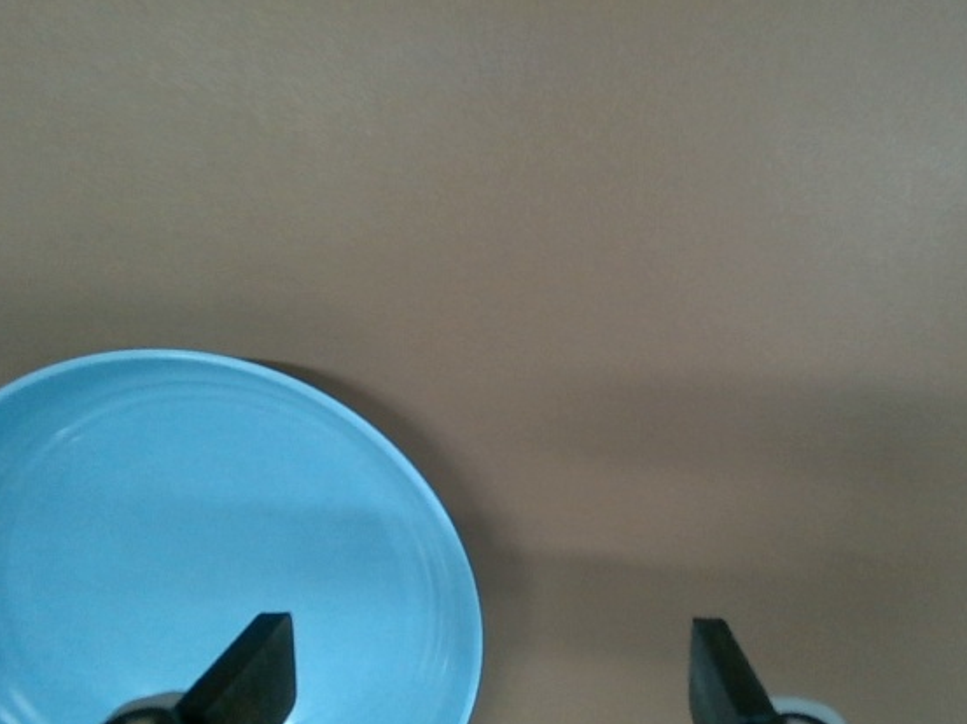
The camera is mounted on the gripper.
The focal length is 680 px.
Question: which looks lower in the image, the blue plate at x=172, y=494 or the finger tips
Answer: In the image, the finger tips appear lower than the blue plate at x=172, y=494.

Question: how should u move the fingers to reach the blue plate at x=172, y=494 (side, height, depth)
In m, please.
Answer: Go 0.121 meters to the left, 0.012 meters up and 0.080 meters forward.

